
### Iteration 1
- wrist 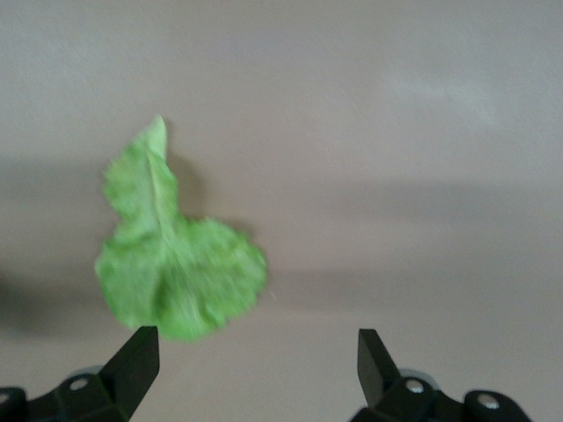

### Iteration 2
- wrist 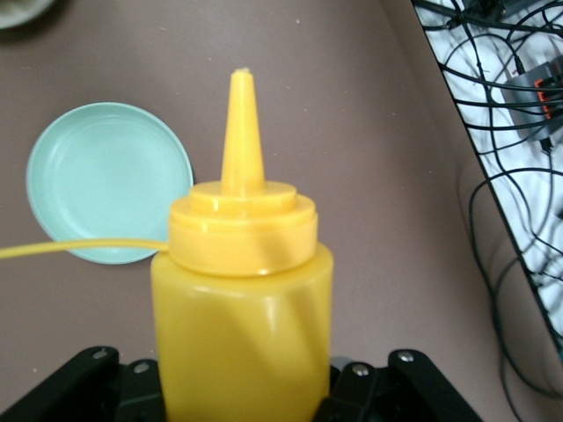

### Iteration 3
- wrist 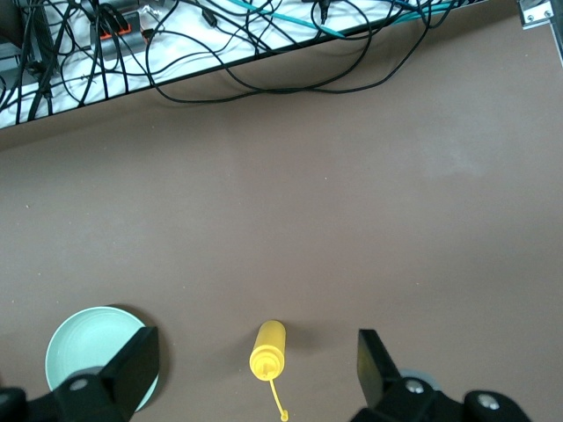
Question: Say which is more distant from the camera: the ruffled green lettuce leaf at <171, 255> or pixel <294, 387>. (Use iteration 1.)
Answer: Pixel <294, 387>.

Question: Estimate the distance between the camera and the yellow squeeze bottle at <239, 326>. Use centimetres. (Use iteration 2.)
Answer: 7.2 cm.

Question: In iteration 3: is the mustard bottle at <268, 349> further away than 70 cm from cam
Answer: Nope.

